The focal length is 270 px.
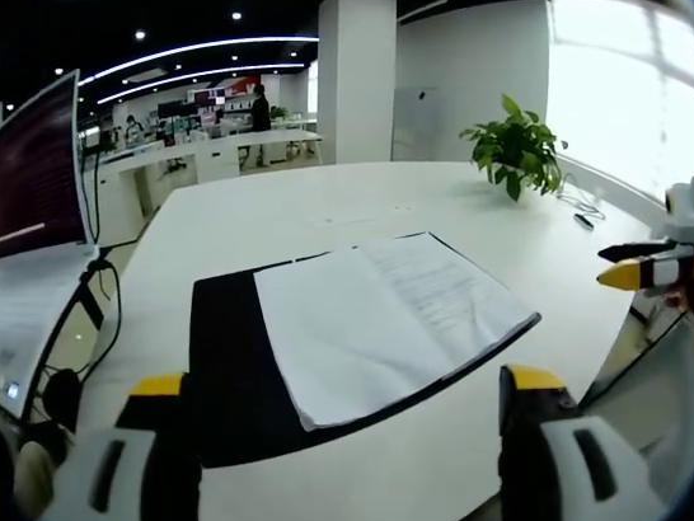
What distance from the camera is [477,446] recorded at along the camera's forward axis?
0.19 metres

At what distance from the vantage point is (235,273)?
43.8 centimetres

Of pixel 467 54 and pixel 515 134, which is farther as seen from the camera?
pixel 467 54

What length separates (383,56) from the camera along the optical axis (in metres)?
2.34

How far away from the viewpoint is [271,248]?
0.52 m

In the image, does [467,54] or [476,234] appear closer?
[476,234]

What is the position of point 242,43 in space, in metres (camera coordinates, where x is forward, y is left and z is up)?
(4.023, 2.280, 4.651)

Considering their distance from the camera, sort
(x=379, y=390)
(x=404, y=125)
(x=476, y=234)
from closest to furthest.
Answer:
(x=379, y=390) → (x=476, y=234) → (x=404, y=125)

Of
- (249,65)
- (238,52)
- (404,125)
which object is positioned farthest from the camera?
(249,65)

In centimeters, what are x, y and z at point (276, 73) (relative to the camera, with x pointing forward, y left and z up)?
(551.1, 183.7, 483.1)

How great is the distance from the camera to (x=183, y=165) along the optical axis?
4697mm

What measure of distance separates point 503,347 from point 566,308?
0.19 metres

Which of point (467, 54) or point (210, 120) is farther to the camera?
point (210, 120)

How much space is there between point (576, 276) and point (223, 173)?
2444 mm

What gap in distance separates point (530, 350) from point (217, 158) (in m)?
2.42

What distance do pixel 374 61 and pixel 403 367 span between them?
3.11 m

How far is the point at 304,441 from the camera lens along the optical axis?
0.21 meters

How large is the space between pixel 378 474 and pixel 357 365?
0.424 feet

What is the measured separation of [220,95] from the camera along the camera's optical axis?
153.42 inches

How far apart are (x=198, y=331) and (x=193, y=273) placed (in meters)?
0.15

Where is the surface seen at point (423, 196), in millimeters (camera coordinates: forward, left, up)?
(809, -244, 203)

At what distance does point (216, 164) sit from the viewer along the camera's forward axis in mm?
2031

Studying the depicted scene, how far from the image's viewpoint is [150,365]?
26.0 cm
